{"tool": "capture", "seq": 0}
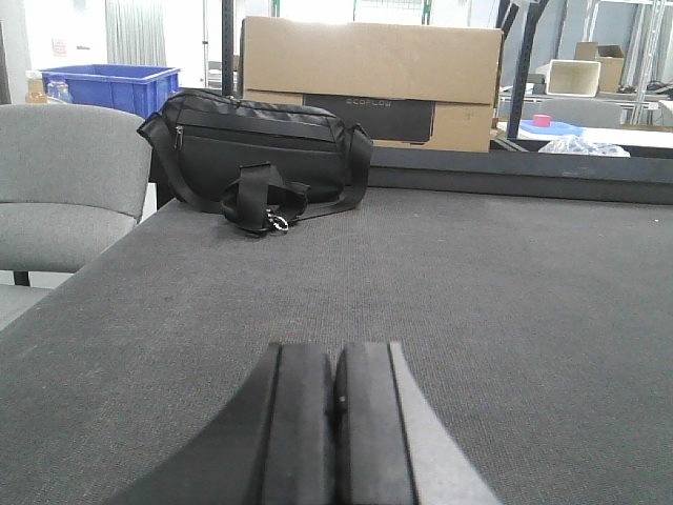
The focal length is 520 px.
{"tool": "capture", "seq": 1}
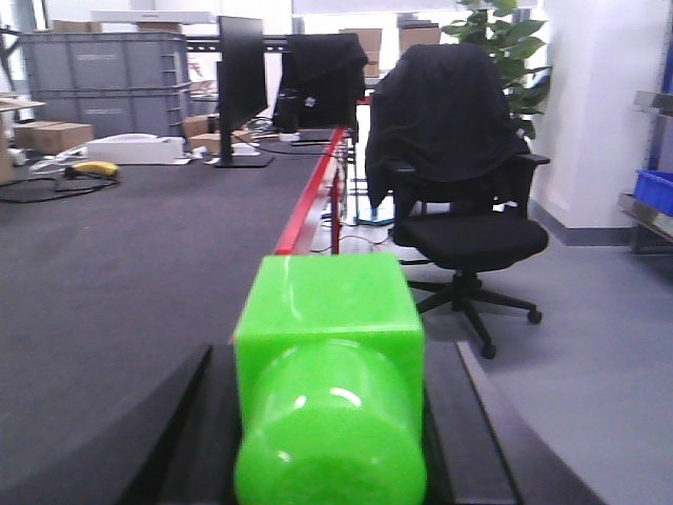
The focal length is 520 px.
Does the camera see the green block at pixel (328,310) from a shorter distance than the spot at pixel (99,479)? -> no
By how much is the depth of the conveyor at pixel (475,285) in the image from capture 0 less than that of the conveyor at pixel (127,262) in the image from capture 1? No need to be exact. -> 346 mm
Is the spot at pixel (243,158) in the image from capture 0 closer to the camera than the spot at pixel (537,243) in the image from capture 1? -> yes
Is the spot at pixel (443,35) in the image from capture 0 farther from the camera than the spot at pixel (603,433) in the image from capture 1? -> no
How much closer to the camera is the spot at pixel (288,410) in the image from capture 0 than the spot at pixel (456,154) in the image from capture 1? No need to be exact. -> 1955 mm
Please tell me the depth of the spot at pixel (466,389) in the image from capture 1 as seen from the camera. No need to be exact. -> 94 mm
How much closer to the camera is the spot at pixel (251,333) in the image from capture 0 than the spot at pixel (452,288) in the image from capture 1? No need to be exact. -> 1559 mm
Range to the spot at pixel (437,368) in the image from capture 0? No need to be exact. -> 408 mm
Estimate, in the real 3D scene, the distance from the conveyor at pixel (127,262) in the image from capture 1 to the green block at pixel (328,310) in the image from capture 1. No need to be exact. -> 879 mm
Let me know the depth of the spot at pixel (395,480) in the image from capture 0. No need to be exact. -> 71 mm
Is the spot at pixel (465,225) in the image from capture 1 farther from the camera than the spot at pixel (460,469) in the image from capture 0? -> yes
